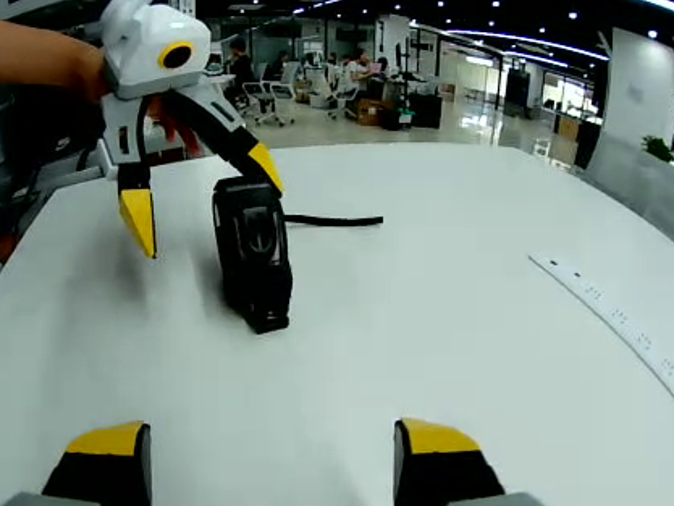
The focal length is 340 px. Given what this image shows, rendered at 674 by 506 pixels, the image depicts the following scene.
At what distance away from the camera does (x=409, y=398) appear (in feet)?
0.627

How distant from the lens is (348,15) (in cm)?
517.4

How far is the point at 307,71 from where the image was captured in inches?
198.33

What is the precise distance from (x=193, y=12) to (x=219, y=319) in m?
0.941

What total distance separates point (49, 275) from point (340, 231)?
0.996 feet

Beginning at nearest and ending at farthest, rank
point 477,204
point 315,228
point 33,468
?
point 33,468 → point 315,228 → point 477,204

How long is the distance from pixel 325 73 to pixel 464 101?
245.7 cm

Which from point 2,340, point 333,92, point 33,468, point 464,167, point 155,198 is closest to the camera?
point 33,468

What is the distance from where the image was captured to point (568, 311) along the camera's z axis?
0.905ft

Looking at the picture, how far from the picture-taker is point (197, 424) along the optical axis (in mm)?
159

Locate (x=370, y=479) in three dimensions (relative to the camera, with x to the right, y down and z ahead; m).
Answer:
(0.022, 0.113, 0.146)

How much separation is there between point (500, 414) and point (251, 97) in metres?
4.767

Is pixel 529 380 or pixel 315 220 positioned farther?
pixel 315 220

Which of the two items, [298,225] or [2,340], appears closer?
[2,340]

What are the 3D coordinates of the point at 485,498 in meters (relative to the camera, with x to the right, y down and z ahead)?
(0.040, 0.058, 0.062)

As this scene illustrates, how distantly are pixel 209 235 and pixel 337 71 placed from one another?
17.050ft

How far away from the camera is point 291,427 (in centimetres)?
16.7

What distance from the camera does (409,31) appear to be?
16.900ft

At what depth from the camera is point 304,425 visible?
0.555ft

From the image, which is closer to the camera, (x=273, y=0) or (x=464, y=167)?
(x=464, y=167)

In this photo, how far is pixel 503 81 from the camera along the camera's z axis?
211.40 inches

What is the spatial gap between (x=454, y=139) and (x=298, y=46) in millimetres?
3234

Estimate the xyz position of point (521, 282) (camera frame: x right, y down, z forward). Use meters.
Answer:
(0.188, 0.027, 0.310)
